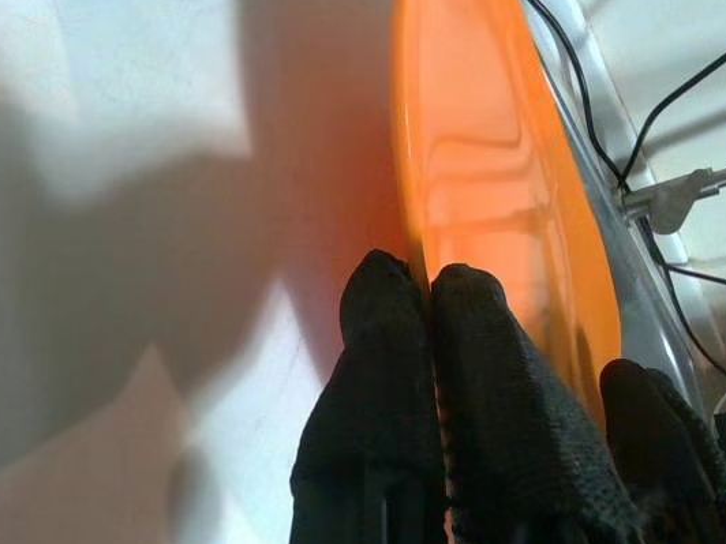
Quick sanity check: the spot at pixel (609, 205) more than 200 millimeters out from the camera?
Yes.
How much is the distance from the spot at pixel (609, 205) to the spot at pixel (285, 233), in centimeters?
Approximately 44.1 centimeters.
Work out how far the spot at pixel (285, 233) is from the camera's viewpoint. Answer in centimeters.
Approximately 13.6 centimeters.
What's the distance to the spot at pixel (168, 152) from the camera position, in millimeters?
Approximately 116 millimeters.
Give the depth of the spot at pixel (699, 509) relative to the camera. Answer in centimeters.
Approximately 15.9 centimeters.
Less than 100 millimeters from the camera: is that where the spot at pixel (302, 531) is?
Yes.
